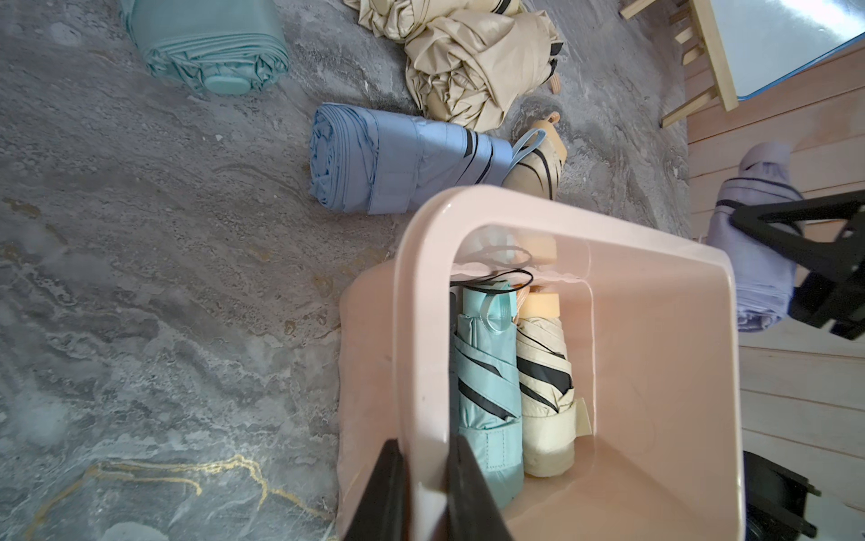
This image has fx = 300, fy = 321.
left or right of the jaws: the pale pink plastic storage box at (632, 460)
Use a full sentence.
Aligning the TCP with the pale pink plastic storage box at (632, 460) requires a shift to the right.
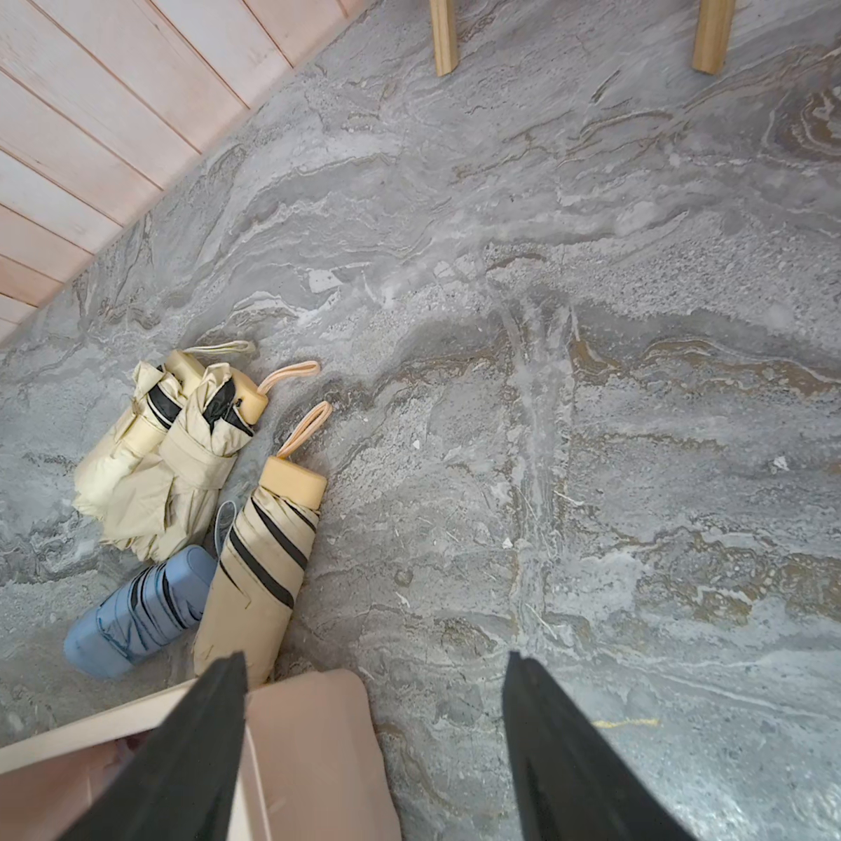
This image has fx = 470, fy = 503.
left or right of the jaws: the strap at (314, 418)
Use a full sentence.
Aligning the TCP with the strap at (314, 418) requires a shift to the left.
